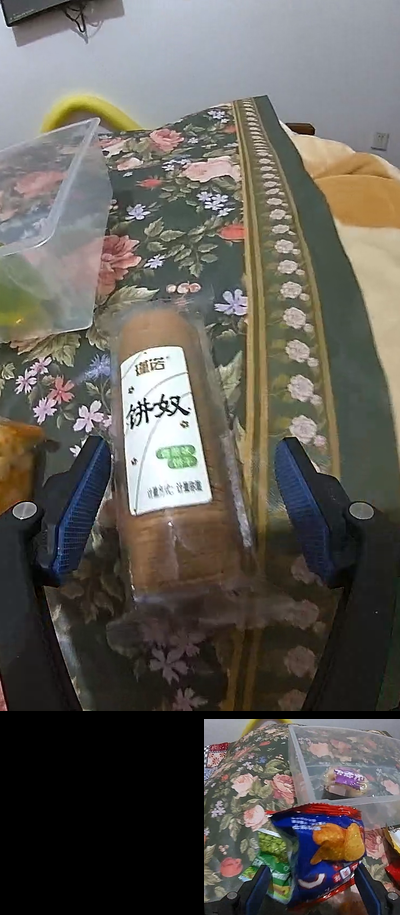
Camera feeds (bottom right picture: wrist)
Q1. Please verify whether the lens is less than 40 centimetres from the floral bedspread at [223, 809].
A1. Yes.

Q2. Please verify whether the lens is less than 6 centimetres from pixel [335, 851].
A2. No.

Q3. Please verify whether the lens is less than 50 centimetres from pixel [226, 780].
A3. Yes.

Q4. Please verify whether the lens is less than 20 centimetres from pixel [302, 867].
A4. Yes.

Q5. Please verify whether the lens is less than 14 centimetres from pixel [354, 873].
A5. Yes.

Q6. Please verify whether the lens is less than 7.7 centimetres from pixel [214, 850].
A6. No.

